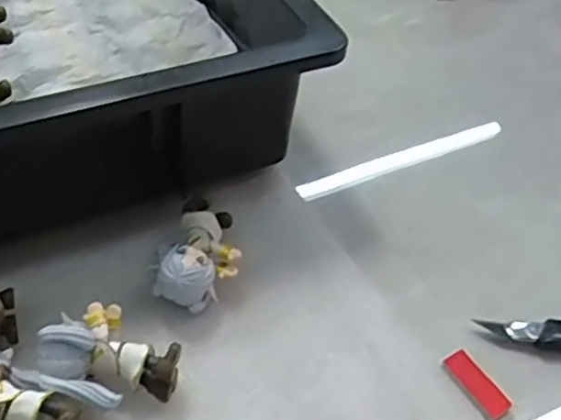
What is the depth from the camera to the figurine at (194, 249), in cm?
35.0
